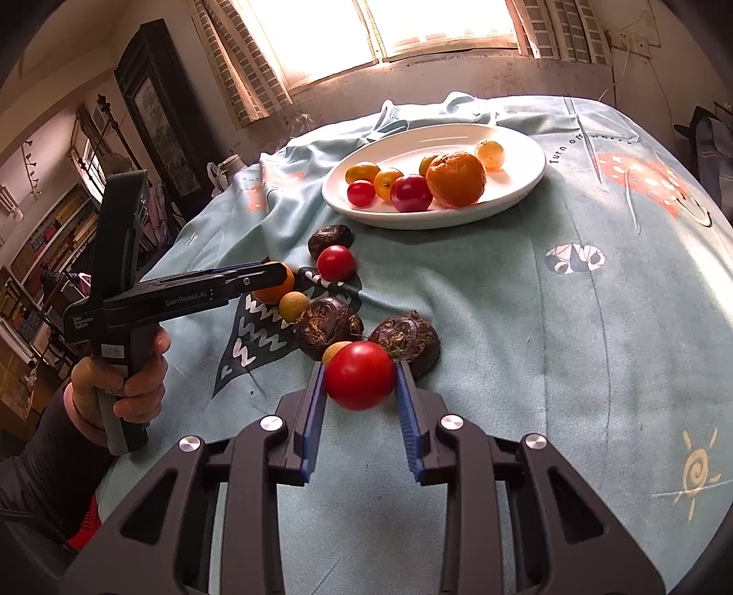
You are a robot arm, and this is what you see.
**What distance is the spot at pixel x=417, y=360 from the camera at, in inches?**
around 5.8 in

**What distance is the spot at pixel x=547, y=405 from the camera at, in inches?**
around 4.4 in

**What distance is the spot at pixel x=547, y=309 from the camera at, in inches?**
around 5.9 in

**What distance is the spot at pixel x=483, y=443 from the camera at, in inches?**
around 2.6 in

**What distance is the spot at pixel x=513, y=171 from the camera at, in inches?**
around 10.1 in

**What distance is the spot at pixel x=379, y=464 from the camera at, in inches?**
around 5.1 in

